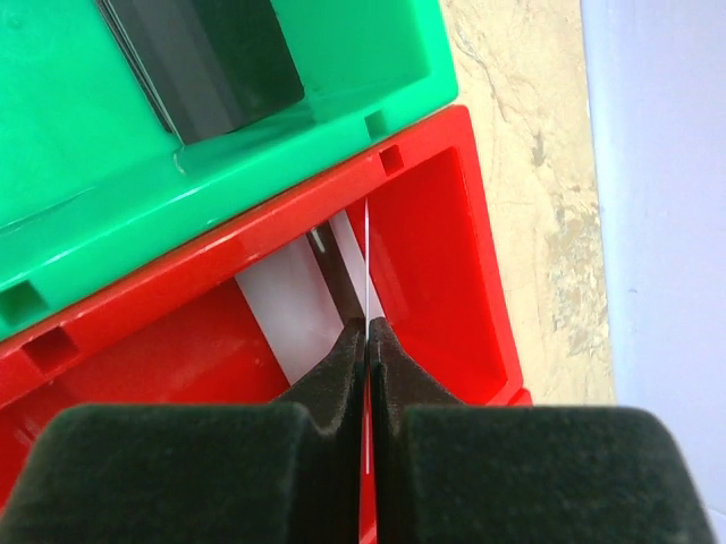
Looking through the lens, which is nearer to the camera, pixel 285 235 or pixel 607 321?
pixel 285 235

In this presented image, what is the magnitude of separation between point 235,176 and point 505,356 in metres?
0.13

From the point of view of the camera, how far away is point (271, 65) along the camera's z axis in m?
0.17

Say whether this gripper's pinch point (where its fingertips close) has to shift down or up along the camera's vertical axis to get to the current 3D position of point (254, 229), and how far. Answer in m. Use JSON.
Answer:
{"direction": "up", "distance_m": 0.028}

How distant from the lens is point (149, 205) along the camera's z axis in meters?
0.10

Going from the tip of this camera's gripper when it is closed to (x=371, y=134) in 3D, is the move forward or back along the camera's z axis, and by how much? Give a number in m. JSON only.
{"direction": "back", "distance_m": 0.023}

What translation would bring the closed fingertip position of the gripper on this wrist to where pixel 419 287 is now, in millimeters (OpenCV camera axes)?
(22, -12, 44)

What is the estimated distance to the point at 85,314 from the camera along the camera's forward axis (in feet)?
0.29

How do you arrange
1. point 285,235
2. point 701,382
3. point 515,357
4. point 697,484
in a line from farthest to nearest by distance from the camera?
1. point 697,484
2. point 701,382
3. point 515,357
4. point 285,235

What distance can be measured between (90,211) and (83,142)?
0.05m

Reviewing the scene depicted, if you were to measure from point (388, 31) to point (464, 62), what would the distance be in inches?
4.99

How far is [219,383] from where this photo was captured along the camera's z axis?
18.7cm

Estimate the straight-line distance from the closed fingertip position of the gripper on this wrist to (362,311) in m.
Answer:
0.07

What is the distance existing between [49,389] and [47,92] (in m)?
0.10

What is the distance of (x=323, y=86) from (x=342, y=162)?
0.204 feet

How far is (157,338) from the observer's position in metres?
0.17

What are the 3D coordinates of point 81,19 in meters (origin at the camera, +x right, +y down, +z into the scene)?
(-0.088, -0.079, 0.134)

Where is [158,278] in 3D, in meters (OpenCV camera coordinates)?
(-0.046, 0.000, 0.097)

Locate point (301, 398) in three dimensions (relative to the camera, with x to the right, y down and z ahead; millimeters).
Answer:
(-13, 22, 81)

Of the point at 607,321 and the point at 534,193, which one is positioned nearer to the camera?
the point at 534,193

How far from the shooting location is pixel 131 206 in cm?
10.0

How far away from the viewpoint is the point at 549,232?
323mm

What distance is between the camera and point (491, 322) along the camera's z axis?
6.83 inches

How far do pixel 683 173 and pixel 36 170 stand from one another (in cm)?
39.0

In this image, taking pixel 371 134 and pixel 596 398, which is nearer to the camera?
pixel 371 134

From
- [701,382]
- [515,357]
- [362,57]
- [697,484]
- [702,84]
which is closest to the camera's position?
[362,57]

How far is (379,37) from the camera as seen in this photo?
135 mm
